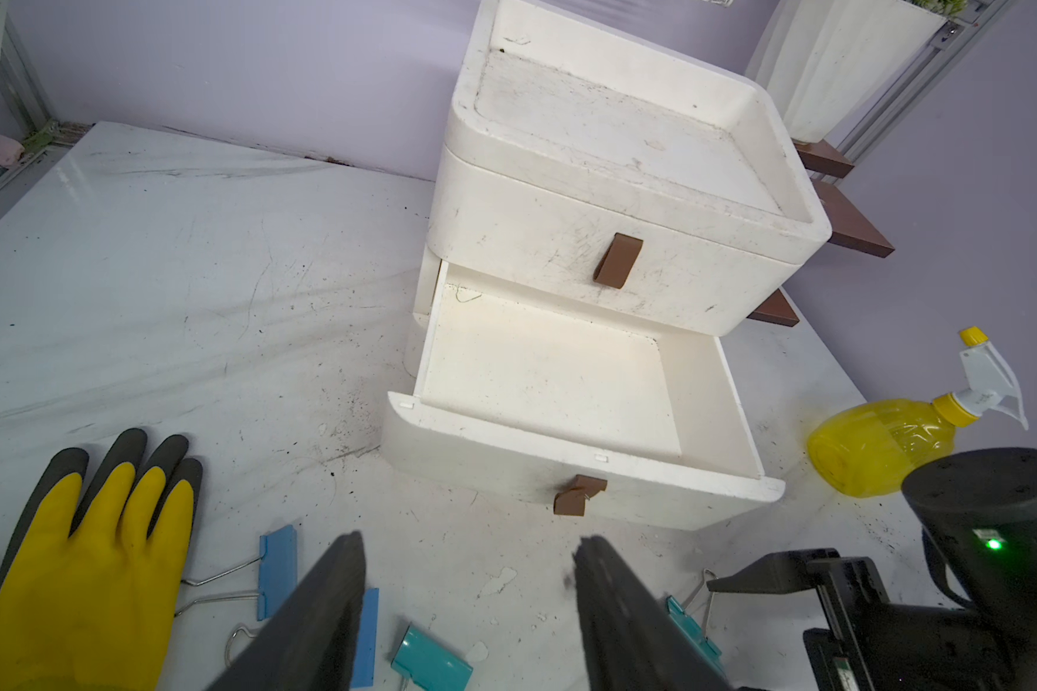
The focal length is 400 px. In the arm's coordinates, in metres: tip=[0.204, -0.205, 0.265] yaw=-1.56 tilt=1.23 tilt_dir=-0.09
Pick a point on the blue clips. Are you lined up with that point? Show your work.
Blue clips: at (278, 569)
Where the gripper would land if lowered straight down: (377, 666)
Gap right in the image ≈ -0.079 m
Gap up in the image ≈ 0.049 m
Image right, in the arm's axes = (cos(yaw), sin(yaw)) = (cos(-1.56), sin(-1.56)) = (0.011, -1.000)
Image up, in the arm's axes = (-sin(yaw), cos(yaw)) = (1.000, 0.011)
Move = gap right × image right + gap up × image up = -0.079 × (0.011, -1.000) + 0.049 × (1.000, 0.011) = (0.048, 0.080) m
New position = tip + move = (0.204, -0.205) + (0.048, 0.080) = (0.252, -0.125) m
Length of the move = √(0.048² + 0.080²) = 0.093 m
Lined up (within 0.02 m)? 0.093 ≥ 0.02, so no
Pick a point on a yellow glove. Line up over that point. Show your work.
Yellow glove: at (85, 571)
Where the gripper would land if lowered straight down: (377, 666)
Gap right in the image ≈ -0.189 m
Gap up in the image ≈ 0.037 m
Image right, in the arm's axes = (cos(yaw), sin(yaw)) = (cos(-1.56), sin(-1.56)) = (0.011, -1.000)
Image up, in the arm's axes = (-sin(yaw), cos(yaw)) = (1.000, 0.011)
Move = gap right × image right + gap up × image up = -0.189 × (0.011, -1.000) + 0.037 × (1.000, 0.011) = (0.035, 0.189) m
New position = tip + move = (0.204, -0.205) + (0.035, 0.189) = (0.239, -0.016) m
Length of the move = √(0.035² + 0.189²) = 0.192 m
Lined up already (within 0.02 m)? 0.192 ≥ 0.02, so no
